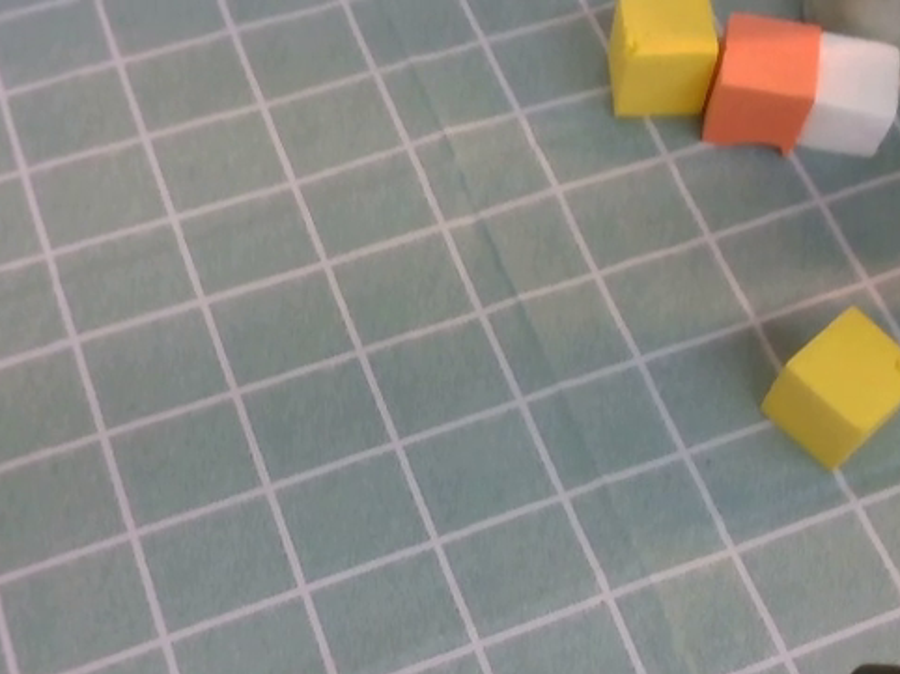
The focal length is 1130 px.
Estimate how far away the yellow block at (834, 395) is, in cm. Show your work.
Physical size ≈ 4.6 cm
Edges: (795, 439), (888, 336)
Size in pixels = √((888 - 795)² + (439 - 336)²) = 139 px
Depth = focal length · physical size / size in pixels = 1130 · 4.6 / 139 = 37.4 cm
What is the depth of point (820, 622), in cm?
38.5
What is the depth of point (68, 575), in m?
0.388
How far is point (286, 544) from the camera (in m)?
0.394
